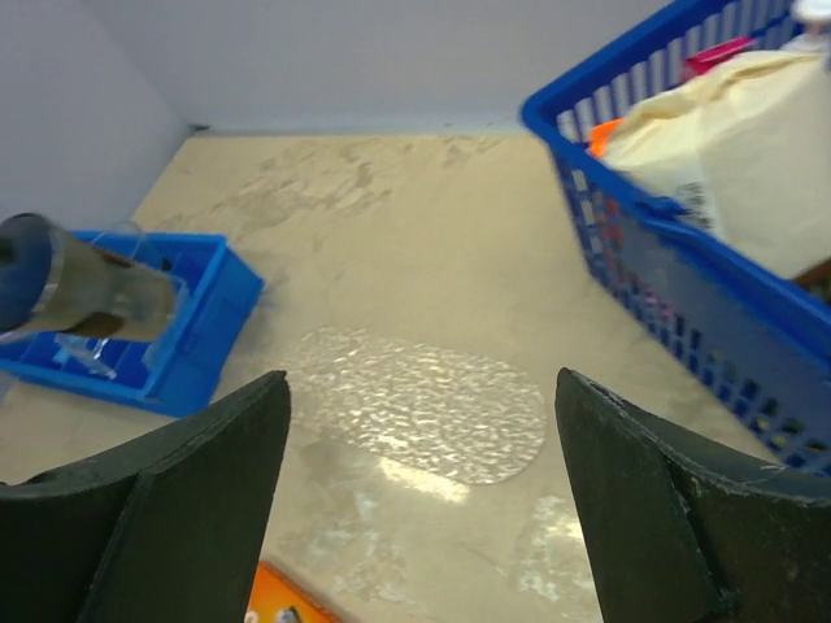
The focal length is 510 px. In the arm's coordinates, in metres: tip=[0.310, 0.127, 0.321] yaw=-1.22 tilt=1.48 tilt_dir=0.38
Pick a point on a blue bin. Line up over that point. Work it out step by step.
Blue bin: pixel (745, 331)
Spot straight below the gripper: (552, 555)
Gap right in the image ≈ 0.136 m
Gap up in the image ≈ 0.083 m
Image right, in the arm's axes = (cos(yaw), sin(yaw)) = (cos(-1.22), sin(-1.22)) = (0.344, -0.939)
Image up, in the arm's axes = (-sin(yaw), cos(yaw)) = (0.939, 0.344)
Move = gap right * image right + gap up * image up = 0.136 * (0.344, -0.939) + 0.083 * (0.939, 0.344) = (0.125, -0.099) m
Goal = tip + move = (0.310, 0.127) + (0.125, -0.099) = (0.435, 0.028) m
Distance to move = sqrt(0.125^2 + (-0.099)^2) = 0.159 m
Already lined up (within 0.02 m)? 0.159 >= 0.02, so no
